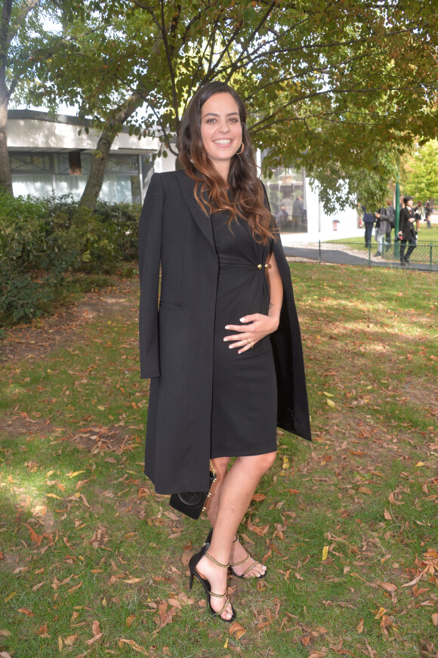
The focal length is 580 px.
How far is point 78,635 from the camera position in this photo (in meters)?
3.00

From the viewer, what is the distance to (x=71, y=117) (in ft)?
59.3

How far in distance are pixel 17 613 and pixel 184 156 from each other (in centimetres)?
259

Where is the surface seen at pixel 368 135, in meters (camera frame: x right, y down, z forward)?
(2.09, -2.69, 8.11)

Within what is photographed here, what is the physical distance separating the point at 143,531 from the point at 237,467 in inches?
50.7

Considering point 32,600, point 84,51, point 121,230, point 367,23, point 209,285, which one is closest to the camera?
point 209,285

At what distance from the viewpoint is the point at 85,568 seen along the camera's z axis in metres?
3.52

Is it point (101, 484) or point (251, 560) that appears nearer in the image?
point (251, 560)

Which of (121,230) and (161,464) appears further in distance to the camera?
(121,230)

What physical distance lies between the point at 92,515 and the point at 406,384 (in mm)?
4087

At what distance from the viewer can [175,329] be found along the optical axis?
2.76m

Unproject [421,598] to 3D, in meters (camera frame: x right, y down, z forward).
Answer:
(1.12, 1.48, 3.21)

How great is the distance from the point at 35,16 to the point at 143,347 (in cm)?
1152

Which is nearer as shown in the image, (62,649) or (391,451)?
(62,649)

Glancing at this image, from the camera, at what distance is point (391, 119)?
303 inches

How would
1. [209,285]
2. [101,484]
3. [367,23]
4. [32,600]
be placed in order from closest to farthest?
[209,285]
[32,600]
[101,484]
[367,23]

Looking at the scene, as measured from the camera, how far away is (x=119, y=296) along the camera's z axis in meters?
11.0

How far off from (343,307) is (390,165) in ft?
24.5

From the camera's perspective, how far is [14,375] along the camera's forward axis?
687cm

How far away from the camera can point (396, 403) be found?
6137 millimetres

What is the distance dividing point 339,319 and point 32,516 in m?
7.16

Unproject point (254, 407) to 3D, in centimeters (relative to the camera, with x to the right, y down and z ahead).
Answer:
(18, 39, 293)

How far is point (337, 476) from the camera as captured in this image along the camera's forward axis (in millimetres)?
4648
